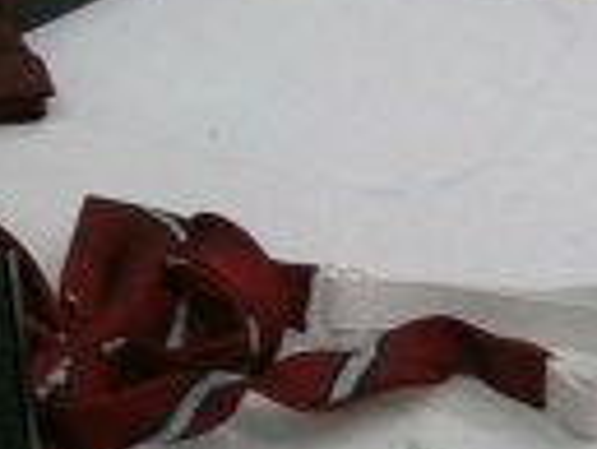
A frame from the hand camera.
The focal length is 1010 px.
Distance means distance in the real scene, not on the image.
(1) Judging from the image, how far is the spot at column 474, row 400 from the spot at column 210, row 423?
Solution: 54 mm.
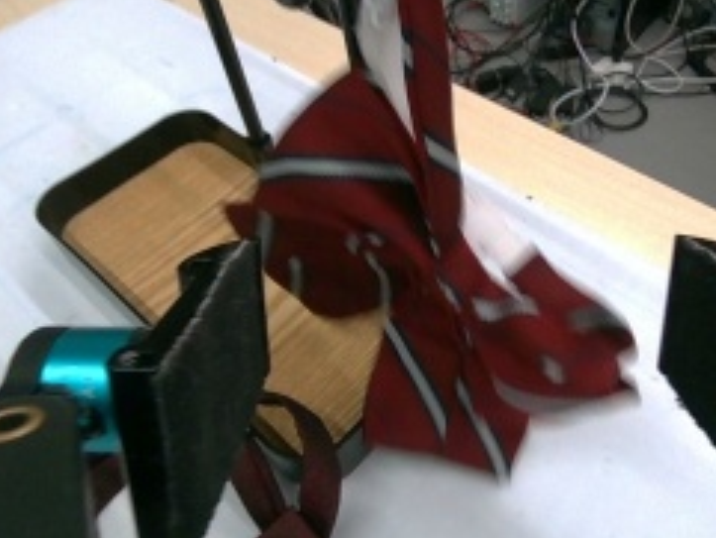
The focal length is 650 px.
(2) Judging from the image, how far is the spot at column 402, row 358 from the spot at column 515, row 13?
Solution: 1510 mm.
